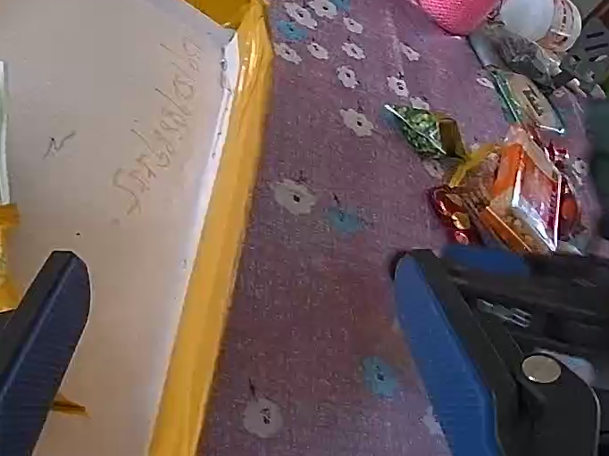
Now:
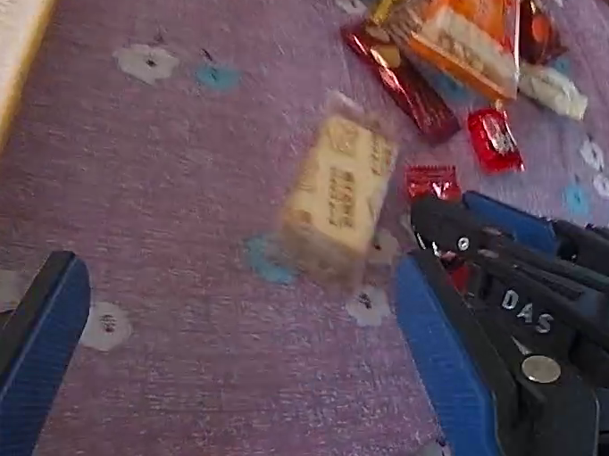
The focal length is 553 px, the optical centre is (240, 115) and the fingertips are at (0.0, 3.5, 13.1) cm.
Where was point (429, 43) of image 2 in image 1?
[498, 217]
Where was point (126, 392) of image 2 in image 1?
out of view
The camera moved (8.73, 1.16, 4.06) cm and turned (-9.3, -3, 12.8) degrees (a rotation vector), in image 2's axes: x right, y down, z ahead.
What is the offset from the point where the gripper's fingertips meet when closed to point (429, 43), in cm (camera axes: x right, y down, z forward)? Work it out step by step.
Match in image 1: (498, 217)
Lens distortion: too large to triangulate
Estimated depth ≈ 27.6 cm
Right of the camera ≈ 9.9 cm
Down from the camera ≈ -3.8 cm
From the fingertips = (right, down, depth) - fingertips = (9.9, -3.8, 27.6) - (0.0, 3.5, 13.1) = (9.9, -7.3, 14.5) cm
If I closed now, would that point be between the fingertips? no
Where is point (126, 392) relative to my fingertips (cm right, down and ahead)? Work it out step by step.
Match in image 1: out of view, so can't triangulate
Estimated depth ≈ 15.7 cm
Right of the camera ≈ -3.6 cm
Down from the camera ≈ 8.8 cm
From the fingertips = (right, down, depth) - fingertips = (-3.6, 8.8, 15.7) - (0.0, 3.5, 13.1) = (-3.6, 5.3, 2.6) cm
If I closed now, would that point be between the fingertips? no
